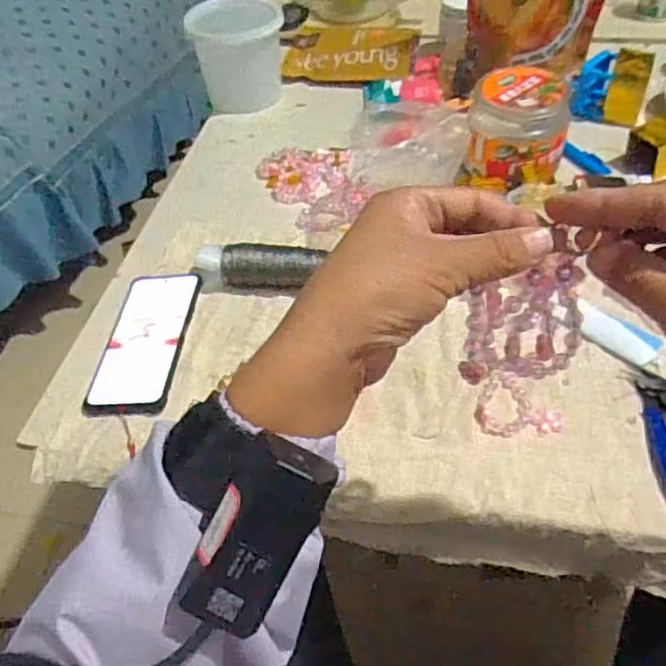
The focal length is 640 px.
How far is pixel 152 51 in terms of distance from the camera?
145.3 centimetres

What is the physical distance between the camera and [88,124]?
1.280m

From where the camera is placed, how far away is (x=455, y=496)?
48.6 cm

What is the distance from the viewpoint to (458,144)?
24.11 inches

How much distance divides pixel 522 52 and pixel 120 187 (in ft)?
2.954

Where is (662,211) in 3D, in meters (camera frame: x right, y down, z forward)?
(0.140, -0.051, 0.272)

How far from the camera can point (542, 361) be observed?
362 millimetres

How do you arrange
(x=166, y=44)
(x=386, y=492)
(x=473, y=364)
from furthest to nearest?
1. (x=166, y=44)
2. (x=386, y=492)
3. (x=473, y=364)

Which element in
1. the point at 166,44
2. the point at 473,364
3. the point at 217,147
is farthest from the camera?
the point at 166,44

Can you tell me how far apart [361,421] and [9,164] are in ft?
2.959

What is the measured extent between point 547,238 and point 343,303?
107 millimetres

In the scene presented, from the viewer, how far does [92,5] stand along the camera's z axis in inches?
52.95

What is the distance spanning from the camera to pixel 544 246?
0.983 feet

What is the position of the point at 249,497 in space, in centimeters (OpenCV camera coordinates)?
(-2.9, 5.7, 22.1)

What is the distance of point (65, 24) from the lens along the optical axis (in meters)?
1.298

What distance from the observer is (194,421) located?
0.875 feet

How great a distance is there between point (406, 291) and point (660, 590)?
1.187 ft

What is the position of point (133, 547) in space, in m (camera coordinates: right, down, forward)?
(-0.080, 0.086, 0.257)

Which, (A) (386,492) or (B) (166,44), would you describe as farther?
(B) (166,44)

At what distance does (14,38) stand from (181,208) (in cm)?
82.2

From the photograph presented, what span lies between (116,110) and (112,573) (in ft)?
4.282

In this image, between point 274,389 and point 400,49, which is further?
point 400,49

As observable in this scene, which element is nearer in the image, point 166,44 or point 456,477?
point 456,477
